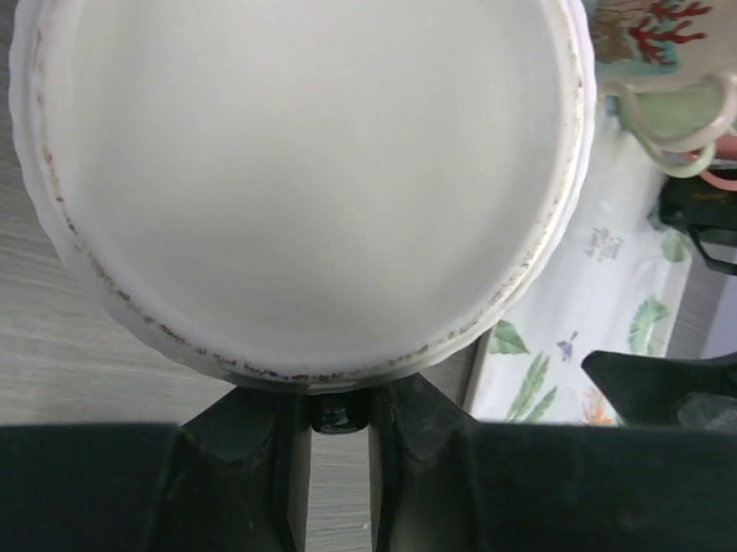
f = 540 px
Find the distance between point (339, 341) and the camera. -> Approx. 10.1 cm
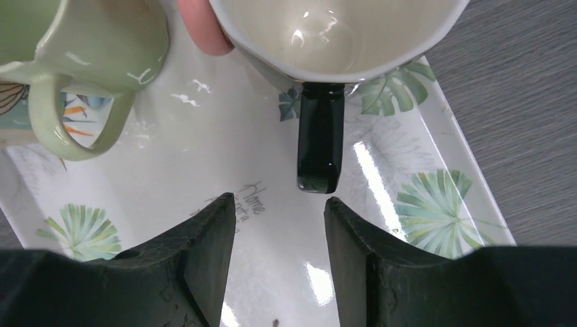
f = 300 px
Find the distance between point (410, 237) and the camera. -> Approx. 20.4 cm
